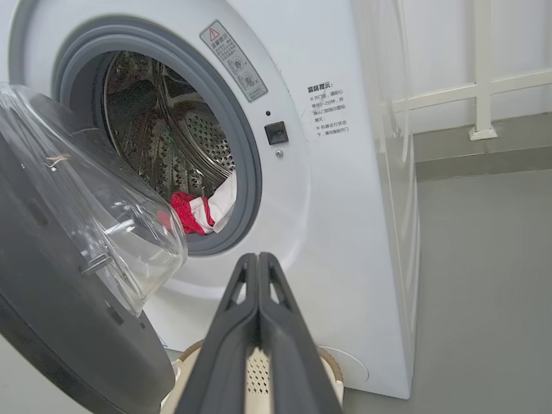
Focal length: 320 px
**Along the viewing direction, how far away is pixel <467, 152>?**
96.4 centimetres, roughly.

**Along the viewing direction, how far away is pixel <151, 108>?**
65.0 centimetres, roughly.

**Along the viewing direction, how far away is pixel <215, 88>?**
33.8 centimetres, roughly.

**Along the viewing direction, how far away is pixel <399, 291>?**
38.5 centimetres, roughly.

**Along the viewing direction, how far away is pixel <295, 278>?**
42.8 centimetres, roughly.

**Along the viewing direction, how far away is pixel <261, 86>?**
32.1 centimetres, roughly.

